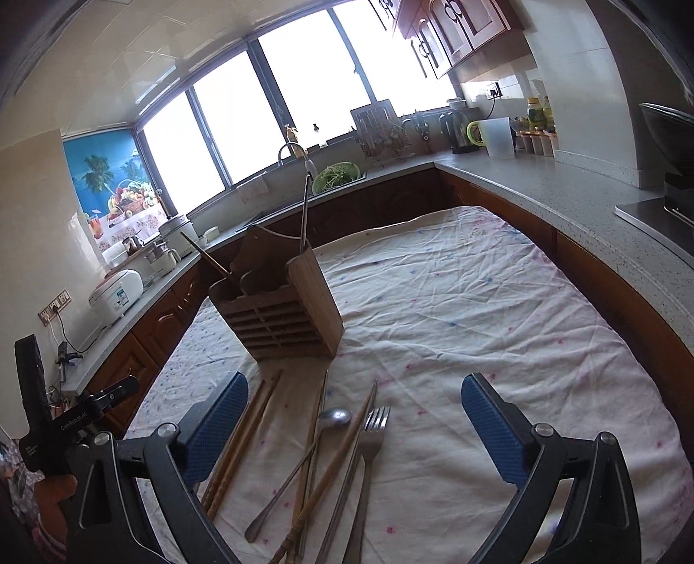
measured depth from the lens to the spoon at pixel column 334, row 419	10.1 inches
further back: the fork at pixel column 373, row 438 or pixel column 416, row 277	pixel column 416, row 277
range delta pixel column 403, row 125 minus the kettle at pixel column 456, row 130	10.9 inches
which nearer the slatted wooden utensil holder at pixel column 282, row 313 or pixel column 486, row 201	the slatted wooden utensil holder at pixel column 282, row 313
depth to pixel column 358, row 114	53.2 inches
